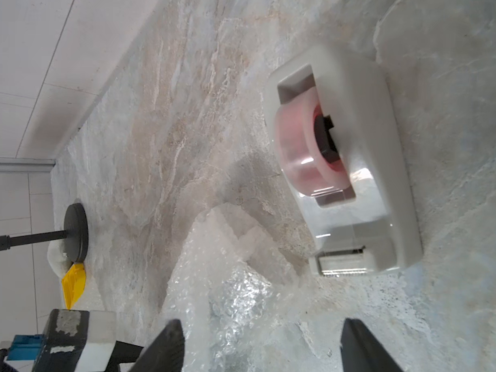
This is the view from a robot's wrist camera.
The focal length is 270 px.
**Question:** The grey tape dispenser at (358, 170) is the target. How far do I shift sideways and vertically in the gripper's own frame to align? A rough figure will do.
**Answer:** Right: 5 cm, up: 3 cm.

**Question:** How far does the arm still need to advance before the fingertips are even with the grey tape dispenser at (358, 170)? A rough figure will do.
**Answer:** 6 cm.

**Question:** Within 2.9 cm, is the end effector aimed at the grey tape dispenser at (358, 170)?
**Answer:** Nope.

